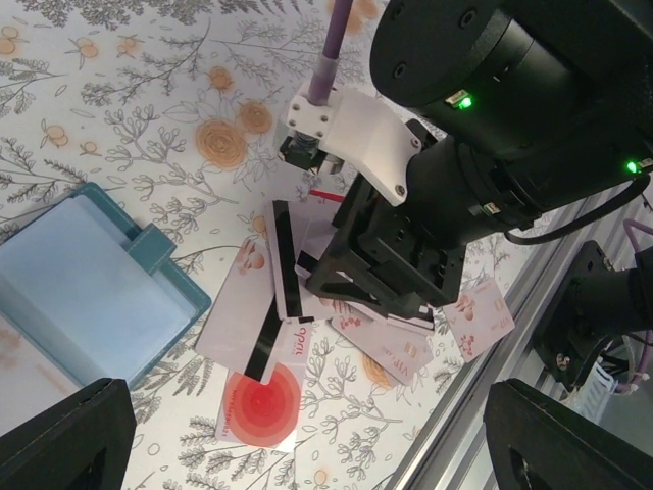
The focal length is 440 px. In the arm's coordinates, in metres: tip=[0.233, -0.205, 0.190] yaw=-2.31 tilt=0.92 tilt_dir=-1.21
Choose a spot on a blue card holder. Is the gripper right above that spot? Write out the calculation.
Blue card holder: pixel (42, 306)
Where the gripper would land: (143, 407)
Offset right in the image ≈ -0.059 m
Offset up in the image ≈ 0.048 m
Image right, in the arm's axes = (cos(yaw), sin(yaw)) = (cos(-2.31), sin(-2.31)) = (-0.674, -0.739)
Image up, in the arm's axes = (-sin(yaw), cos(yaw)) = (0.739, -0.674)
Move = offset right × image right + offset up × image up = -0.059 × (-0.674, -0.739) + 0.048 × (0.739, -0.674) = (0.075, 0.011) m
New position = tip + move = (0.233, -0.205) + (0.075, 0.011) = (0.308, -0.194) m
Length of the move = √(0.075² + 0.011²) = 0.076 m
Lined up (within 0.02 m)? 0.076 ≥ 0.02, so no
